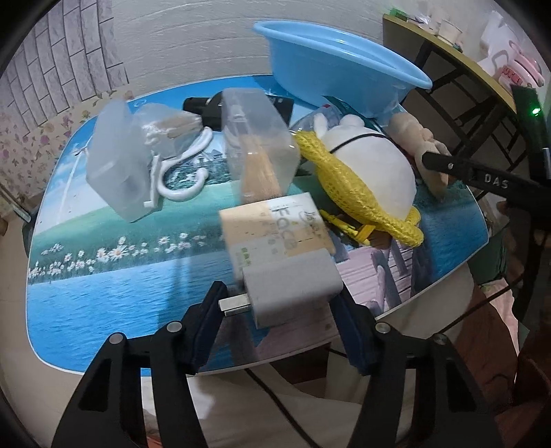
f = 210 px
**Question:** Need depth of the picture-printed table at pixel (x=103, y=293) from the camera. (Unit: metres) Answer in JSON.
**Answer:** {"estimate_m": 0.112}

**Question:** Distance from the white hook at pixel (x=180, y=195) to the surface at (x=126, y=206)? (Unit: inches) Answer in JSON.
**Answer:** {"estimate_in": 1.7}

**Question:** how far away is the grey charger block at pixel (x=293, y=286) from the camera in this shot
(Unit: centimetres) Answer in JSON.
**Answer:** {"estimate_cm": 9.0}

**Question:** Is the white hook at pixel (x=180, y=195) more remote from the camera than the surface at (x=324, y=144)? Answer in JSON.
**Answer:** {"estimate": true}

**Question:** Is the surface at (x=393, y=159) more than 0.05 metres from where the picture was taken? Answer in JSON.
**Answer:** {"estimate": true}

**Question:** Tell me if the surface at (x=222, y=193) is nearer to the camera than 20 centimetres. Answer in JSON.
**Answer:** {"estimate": true}

